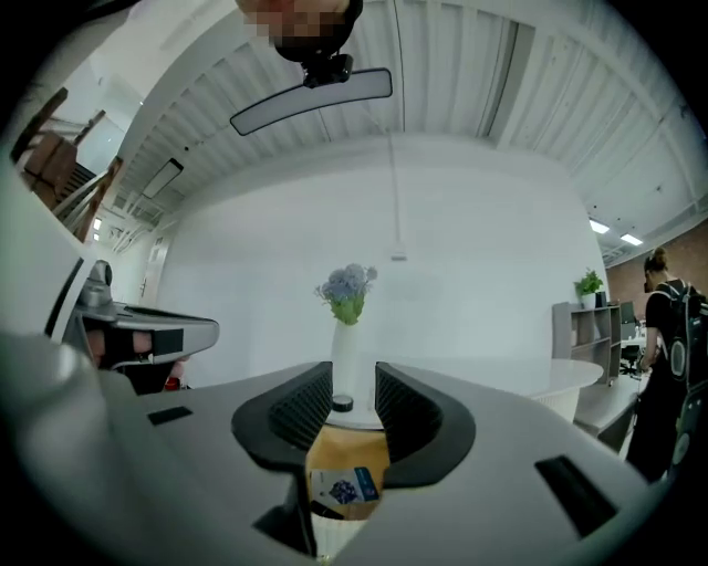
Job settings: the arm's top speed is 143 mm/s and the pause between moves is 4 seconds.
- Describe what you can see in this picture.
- My wrist camera shows a bright white room with a ribbed ceiling, my dark gripper jaws in front, a table by a plain wall, and shelves and a work area off to the right.
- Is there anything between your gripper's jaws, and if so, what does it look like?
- There is a yellowish-brown item with a small printed card or label on it between the jaws, though I can't tell whether I'm gripping it.
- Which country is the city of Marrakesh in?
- Marrakesh is in Morocco.
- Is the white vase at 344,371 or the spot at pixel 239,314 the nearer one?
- The white vase at 344,371
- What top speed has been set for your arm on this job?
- The arm's top speed is set to 143 mm/s.
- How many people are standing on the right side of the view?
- One person
